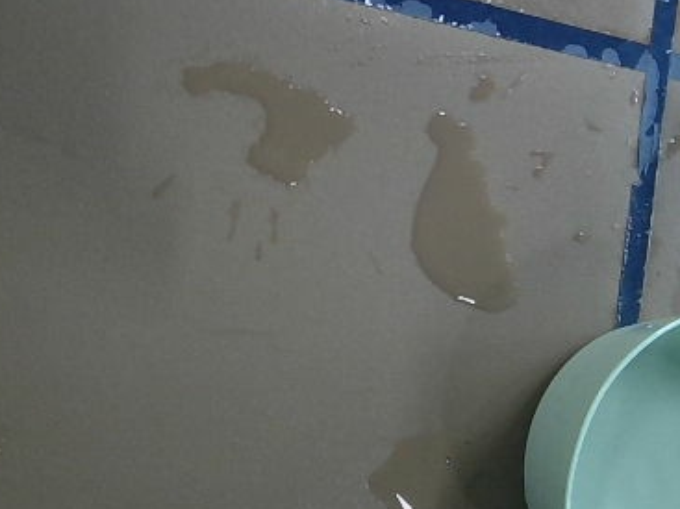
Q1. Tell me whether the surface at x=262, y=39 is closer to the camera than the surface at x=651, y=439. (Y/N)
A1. Y.

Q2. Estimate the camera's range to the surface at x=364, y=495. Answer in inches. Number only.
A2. 11.1

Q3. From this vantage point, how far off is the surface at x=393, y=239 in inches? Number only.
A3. 11.1

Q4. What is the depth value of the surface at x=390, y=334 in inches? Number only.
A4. 11.1

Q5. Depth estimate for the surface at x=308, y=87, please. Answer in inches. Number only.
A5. 10.6

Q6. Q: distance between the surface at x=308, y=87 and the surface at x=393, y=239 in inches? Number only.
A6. 2.2

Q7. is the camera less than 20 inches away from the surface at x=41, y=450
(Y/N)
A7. Y.

